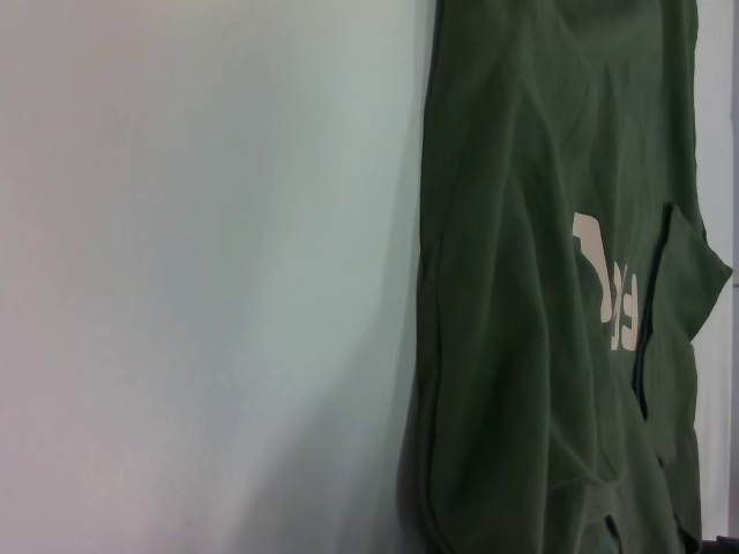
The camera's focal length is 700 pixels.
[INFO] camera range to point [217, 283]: 13.6 cm
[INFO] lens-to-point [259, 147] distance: 14.7 cm
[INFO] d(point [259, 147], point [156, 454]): 6.4 cm
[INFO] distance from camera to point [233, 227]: 14.0 cm
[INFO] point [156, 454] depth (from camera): 12.3 cm
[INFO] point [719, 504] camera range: 71.7 cm
